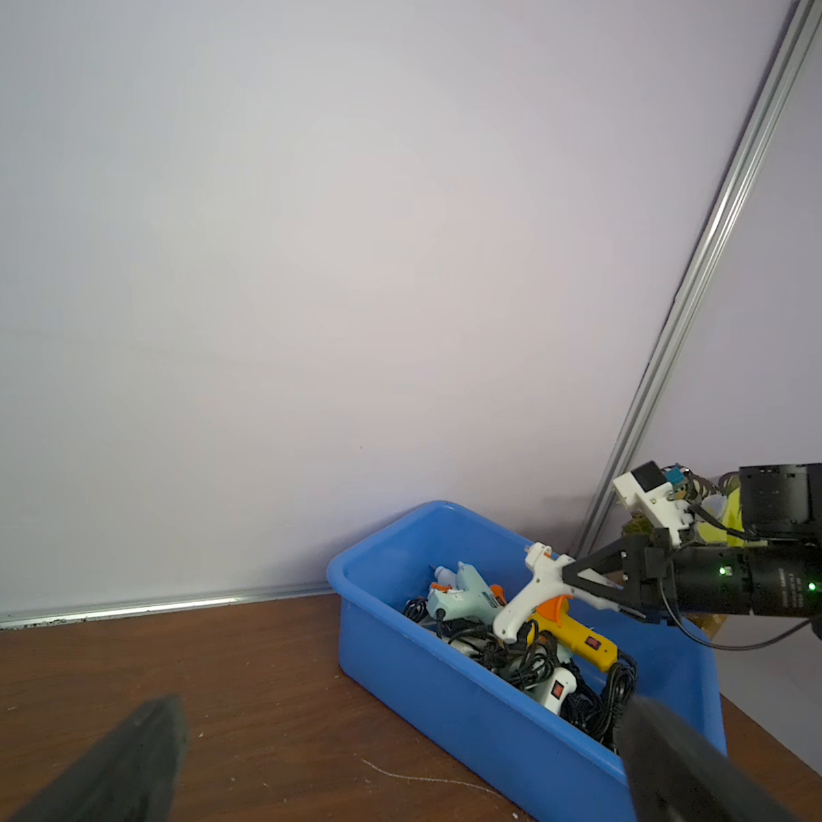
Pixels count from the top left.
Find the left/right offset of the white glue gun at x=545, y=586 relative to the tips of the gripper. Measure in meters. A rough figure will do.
For the white glue gun at x=545, y=586: 0.17 m to the right.
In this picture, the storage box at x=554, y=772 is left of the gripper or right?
Confirmed: right.
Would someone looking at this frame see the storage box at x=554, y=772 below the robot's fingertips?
Yes.
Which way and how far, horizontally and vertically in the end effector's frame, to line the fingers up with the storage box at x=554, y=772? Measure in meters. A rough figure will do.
To center the storage box at x=554, y=772 on the tool axis, the gripper moves 0.14 m to the right and 0.33 m down.
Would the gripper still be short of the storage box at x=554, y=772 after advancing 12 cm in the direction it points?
yes
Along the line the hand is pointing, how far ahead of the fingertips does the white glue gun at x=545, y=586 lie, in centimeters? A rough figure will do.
32 cm more.
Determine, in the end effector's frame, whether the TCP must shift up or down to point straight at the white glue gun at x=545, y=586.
In the end effector's frame, pointing straight at the white glue gun at x=545, y=586 requires the gripper to move down.
